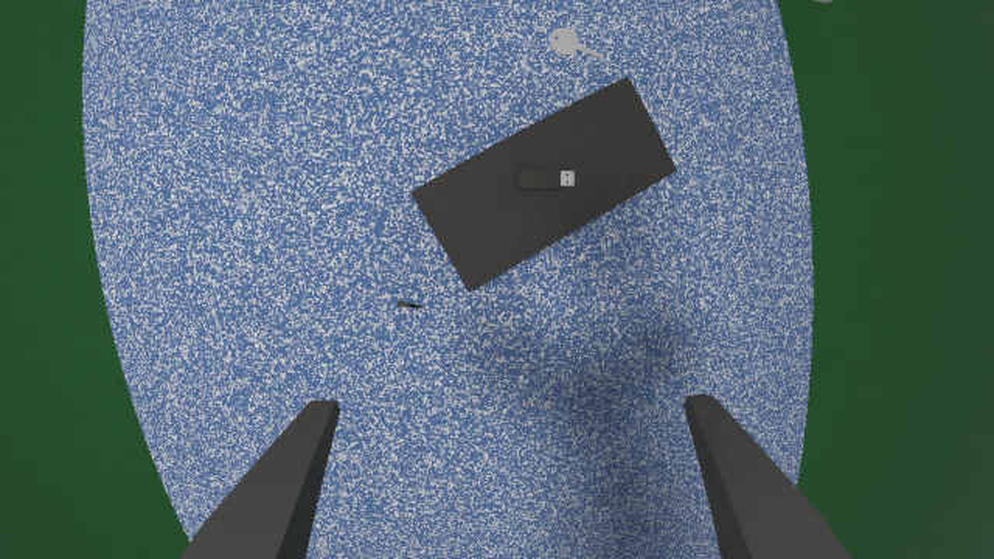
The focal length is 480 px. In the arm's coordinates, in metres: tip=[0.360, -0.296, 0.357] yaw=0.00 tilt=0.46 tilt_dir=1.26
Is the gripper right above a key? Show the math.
Key: at (569, 44)
Spot straight below the gripper: (459, 272)
Offset right in the image ≈ 0.105 m
Offset up in the image ≈ 0.201 m
Image right, in the arm's axes = (cos(yaw), sin(yaw)) = (cos(0.00), sin(0.00)) = (1.000, 0.000)
Image up, in the arm's axes = (-sin(yaw), cos(yaw)) = (0.000, 1.000)
Move = offset right × image right + offset up × image up = 0.105 × (1.000, 0.000) + 0.201 × (0.000, 1.000) = (0.105, 0.201) m
Target = tip + move = (0.360, -0.296) + (0.105, 0.201) = (0.465, -0.095) m
Distance to move = √(0.105² + 0.201²) = 0.227 m
Lined up (within 0.02 m)? 0.227 ≥ 0.02, so no
